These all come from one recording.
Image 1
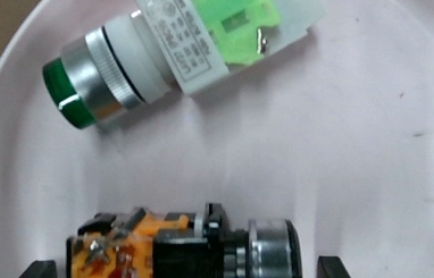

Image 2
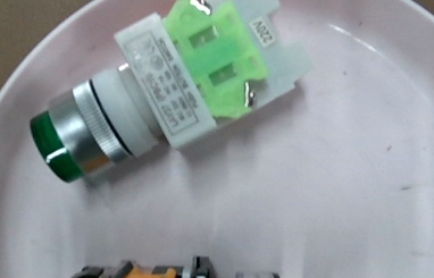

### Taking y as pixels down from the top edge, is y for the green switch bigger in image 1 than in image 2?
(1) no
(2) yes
1

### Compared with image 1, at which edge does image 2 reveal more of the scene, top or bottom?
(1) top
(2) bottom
1

